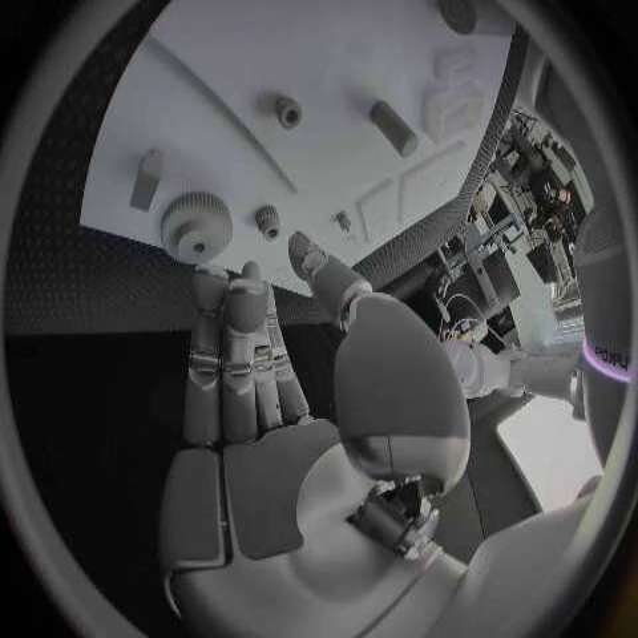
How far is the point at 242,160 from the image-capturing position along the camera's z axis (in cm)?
10.3

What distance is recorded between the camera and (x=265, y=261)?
222 millimetres

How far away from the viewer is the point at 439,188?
8.76 inches

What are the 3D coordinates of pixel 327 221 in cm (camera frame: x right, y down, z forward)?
(1.7, -9.7, 21.0)

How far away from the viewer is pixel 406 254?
474 millimetres

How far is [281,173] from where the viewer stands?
5.02 inches

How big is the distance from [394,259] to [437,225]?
0.15 metres

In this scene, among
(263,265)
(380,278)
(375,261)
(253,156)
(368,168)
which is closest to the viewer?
(253,156)

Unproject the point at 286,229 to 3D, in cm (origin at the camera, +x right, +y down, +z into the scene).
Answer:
(-3.1, -8.0, 19.0)

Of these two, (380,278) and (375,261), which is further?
(380,278)

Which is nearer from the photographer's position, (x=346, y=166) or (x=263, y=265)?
(x=346, y=166)

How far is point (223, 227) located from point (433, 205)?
351mm

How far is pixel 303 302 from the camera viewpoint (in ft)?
1.42

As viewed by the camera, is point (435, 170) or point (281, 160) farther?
point (435, 170)

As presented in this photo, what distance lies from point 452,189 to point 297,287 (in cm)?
33.6

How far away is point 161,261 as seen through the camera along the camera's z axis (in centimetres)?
13.8

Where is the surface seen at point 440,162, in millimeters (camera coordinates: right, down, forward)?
(171, -169, 171)

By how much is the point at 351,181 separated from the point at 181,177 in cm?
15.2

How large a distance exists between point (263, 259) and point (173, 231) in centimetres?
12.3

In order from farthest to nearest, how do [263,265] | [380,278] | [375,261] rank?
1. [380,278]
2. [375,261]
3. [263,265]

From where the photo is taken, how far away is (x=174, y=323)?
0.23 metres

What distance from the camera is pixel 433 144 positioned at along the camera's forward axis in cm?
14.2

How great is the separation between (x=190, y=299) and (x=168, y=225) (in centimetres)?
13.6
